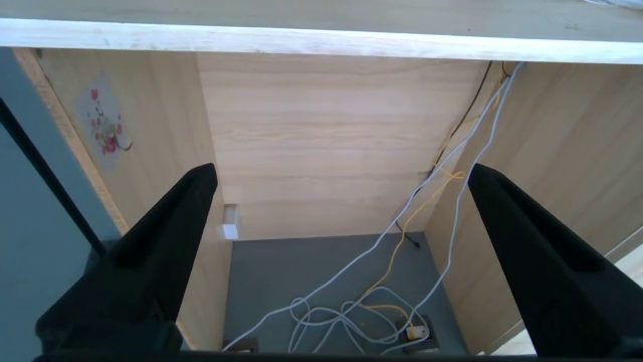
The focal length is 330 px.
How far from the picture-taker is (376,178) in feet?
3.400

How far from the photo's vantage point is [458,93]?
0.851m

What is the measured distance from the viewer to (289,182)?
0.996 meters

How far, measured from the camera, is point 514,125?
801 mm

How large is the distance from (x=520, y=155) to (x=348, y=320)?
0.664 m

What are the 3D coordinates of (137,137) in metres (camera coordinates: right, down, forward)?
(-0.224, -0.068, 0.412)

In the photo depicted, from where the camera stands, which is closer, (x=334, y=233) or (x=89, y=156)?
(x=89, y=156)

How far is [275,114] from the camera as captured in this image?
823mm

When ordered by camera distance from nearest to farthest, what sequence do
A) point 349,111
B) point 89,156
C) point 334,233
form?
point 89,156
point 349,111
point 334,233

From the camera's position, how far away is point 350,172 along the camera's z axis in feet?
3.288

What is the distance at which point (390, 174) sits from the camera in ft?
3.391

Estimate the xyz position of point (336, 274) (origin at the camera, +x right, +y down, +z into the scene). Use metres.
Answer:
(0.051, 0.272, 1.132)

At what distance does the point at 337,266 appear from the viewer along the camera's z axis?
1.146 m

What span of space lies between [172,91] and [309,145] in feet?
1.372

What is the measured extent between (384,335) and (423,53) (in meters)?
0.954

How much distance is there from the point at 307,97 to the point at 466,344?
868 mm

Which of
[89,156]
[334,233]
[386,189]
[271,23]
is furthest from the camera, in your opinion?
[334,233]

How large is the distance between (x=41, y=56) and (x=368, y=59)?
24.73 inches

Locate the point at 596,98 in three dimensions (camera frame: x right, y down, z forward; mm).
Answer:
(502, -174, 616)

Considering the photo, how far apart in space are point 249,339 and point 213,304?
0.216m

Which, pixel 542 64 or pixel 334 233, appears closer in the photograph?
pixel 542 64

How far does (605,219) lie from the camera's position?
60.9 centimetres

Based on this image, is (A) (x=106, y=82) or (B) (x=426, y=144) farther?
(B) (x=426, y=144)
